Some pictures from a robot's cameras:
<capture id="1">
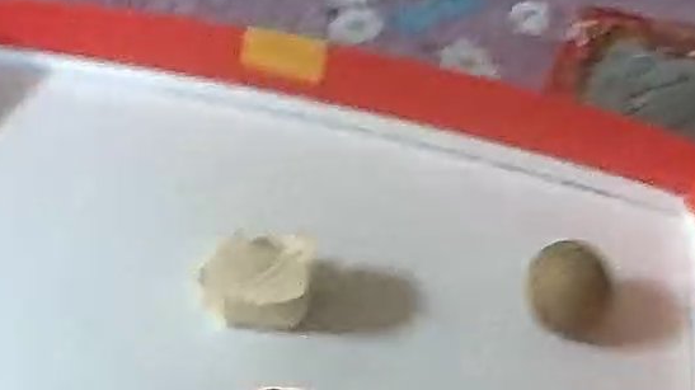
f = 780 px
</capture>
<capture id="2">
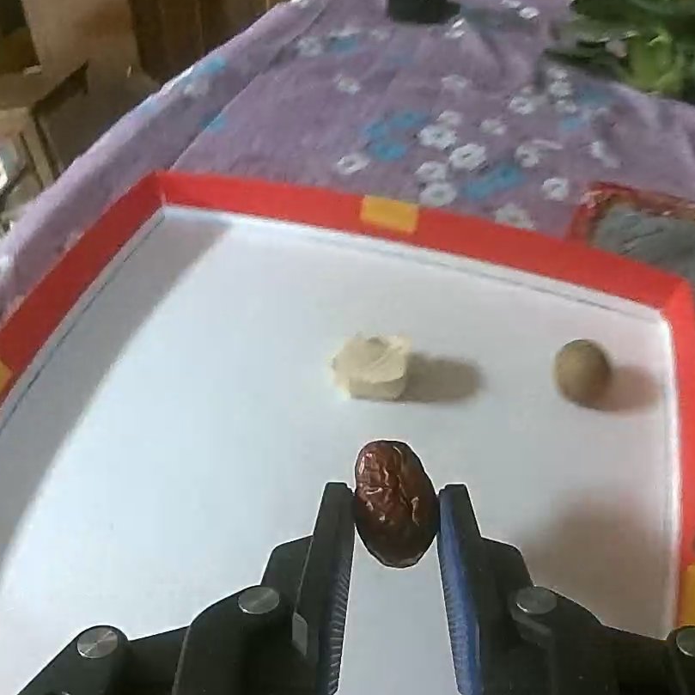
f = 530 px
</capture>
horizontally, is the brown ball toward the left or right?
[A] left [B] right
[B] right
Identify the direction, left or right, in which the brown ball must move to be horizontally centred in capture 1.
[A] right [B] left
[B] left
